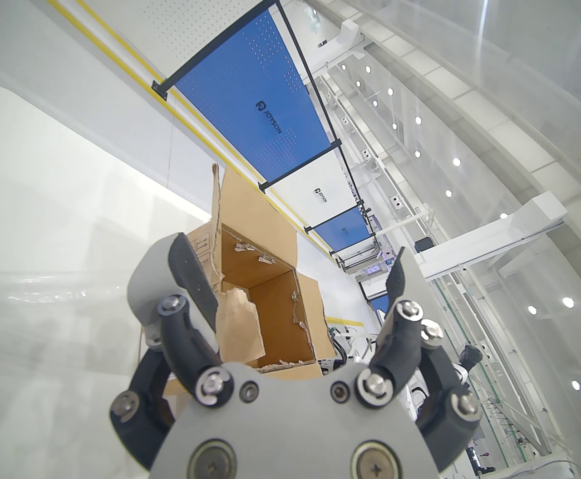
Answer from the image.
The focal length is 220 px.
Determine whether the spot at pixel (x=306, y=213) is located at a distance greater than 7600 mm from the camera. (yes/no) no
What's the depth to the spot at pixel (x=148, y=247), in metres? 0.41 m
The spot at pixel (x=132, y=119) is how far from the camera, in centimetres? 133 cm
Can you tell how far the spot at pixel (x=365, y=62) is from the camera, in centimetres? 859 cm
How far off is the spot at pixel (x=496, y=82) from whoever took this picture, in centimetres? 583 cm
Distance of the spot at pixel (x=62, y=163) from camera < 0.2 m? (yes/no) no
